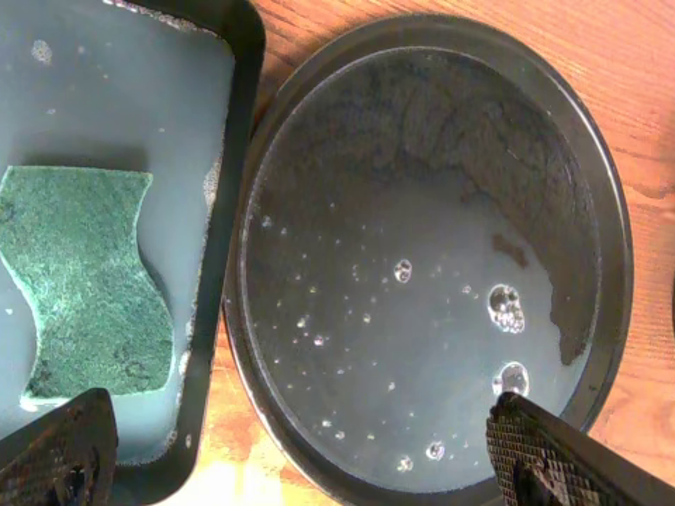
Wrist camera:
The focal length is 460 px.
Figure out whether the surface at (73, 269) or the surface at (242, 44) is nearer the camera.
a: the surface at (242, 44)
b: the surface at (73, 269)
b
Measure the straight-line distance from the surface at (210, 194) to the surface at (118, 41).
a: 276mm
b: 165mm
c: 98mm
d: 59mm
c
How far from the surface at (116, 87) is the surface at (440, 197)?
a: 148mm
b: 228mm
b
